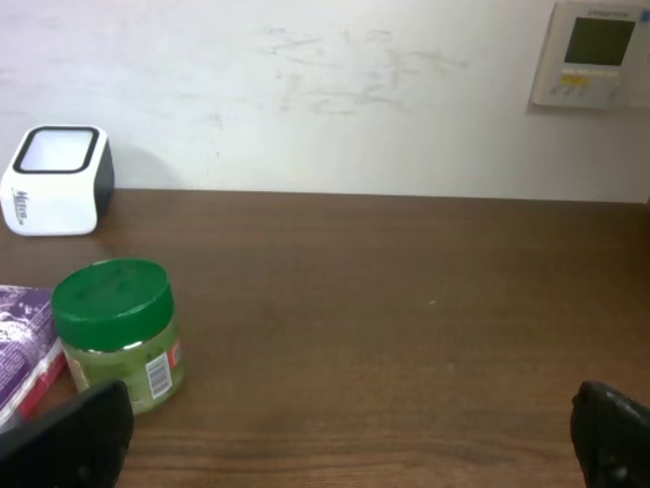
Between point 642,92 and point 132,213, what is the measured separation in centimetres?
71.2

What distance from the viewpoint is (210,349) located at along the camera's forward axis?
1.149 feet

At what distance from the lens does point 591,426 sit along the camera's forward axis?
0.085m

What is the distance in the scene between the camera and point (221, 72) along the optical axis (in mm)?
554

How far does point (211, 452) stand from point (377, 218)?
14.54 inches

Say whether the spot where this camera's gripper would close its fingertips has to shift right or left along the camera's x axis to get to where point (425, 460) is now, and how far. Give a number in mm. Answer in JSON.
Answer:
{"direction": "right", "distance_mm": 58}

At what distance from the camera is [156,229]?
51.6cm

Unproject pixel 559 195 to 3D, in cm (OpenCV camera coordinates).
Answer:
(36.9, -7.6, 67.0)

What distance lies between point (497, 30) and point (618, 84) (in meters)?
0.199

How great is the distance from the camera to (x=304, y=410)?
0.989ft

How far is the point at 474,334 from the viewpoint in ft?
1.245

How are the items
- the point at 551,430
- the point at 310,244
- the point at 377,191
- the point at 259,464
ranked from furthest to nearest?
the point at 377,191
the point at 310,244
the point at 551,430
the point at 259,464

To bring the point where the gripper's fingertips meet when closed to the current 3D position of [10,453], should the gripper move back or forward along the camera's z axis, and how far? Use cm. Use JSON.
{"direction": "back", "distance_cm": 2.9}

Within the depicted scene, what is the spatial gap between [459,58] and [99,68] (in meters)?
0.451

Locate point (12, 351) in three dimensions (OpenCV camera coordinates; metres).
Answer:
(-0.178, 0.061, 0.258)

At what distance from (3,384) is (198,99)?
413 mm

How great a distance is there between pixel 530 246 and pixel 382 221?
0.186 m

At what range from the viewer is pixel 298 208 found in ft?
1.936

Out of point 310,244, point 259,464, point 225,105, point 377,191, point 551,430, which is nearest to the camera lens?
point 259,464

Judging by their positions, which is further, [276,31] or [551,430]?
[276,31]

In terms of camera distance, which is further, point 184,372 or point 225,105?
point 225,105

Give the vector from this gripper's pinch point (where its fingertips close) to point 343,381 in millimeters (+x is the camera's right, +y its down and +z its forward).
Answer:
(9, 67, 230)

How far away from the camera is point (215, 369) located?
1.087 feet

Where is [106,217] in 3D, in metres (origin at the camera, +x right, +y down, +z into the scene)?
(-0.261, -0.032, 0.537)

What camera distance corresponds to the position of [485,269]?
0.477 m

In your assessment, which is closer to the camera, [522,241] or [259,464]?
[259,464]

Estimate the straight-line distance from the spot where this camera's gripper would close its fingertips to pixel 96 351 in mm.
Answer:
213
